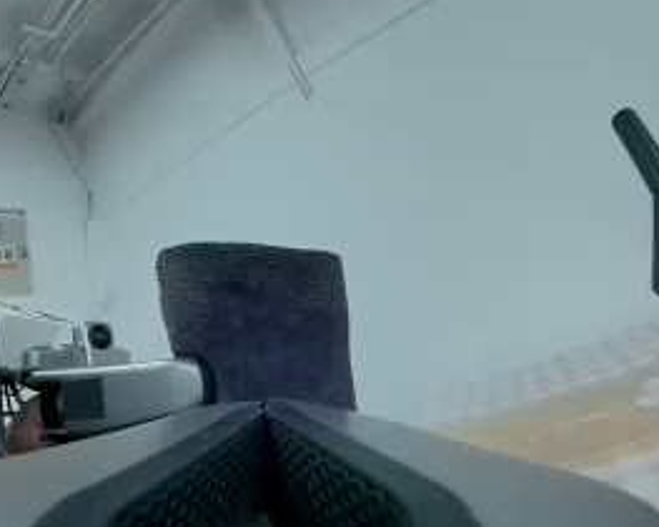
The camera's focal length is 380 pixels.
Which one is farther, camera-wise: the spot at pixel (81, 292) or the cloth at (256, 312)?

the spot at pixel (81, 292)

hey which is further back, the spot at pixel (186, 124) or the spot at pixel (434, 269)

the spot at pixel (186, 124)

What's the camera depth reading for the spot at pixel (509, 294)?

about 1.3 metres

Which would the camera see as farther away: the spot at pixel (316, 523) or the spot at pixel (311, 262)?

the spot at pixel (311, 262)

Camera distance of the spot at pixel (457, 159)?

about 1.4 metres

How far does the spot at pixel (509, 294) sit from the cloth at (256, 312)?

about 1.3 metres

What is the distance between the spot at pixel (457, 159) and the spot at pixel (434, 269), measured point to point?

about 0.4 metres

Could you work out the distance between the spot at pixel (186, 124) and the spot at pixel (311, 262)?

about 2.1 metres

